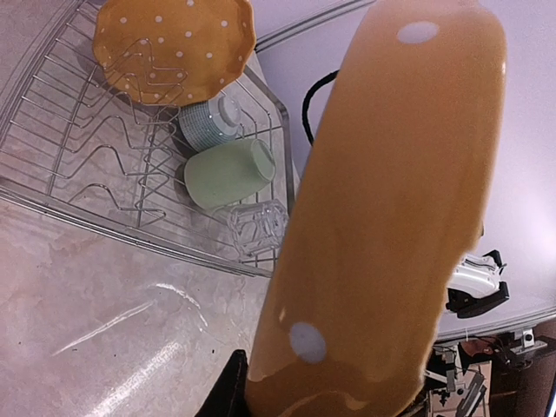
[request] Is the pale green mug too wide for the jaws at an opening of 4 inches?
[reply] no
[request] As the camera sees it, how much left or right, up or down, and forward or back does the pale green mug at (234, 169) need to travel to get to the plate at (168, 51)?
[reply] left 3.2 inches, then up 5.7 inches, then back 1.5 inches
